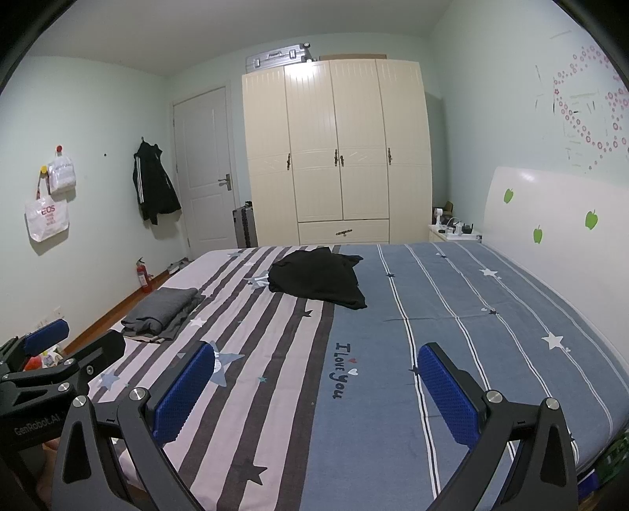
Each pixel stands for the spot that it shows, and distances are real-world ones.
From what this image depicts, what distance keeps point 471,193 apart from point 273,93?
1.918m

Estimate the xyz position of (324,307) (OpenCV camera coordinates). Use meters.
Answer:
(0.035, 0.129, 0.841)

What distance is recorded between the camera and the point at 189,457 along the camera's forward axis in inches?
12.79

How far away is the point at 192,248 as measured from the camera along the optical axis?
2990 mm

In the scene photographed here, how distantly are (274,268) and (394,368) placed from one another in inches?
26.76

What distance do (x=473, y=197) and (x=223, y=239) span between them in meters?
2.769

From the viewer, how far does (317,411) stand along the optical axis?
448 millimetres

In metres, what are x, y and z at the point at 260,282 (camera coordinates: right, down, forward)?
(-0.241, 0.053, 1.079)

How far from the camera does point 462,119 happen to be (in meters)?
1.538

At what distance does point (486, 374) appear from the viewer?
457mm

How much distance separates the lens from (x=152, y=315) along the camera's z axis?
0.718 metres

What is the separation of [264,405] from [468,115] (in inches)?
92.67

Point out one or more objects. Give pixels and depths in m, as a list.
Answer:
- folded grey garment (163,310): 0.754 m
- crumpled black garment (316,281): 0.940 m
- striped bed (471,314): 0.697 m

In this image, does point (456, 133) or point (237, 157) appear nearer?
point (456, 133)

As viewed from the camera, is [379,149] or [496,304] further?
[379,149]

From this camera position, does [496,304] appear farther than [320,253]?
No

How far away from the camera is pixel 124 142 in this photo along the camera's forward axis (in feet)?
5.682

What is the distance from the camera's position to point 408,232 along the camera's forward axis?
199.7 cm
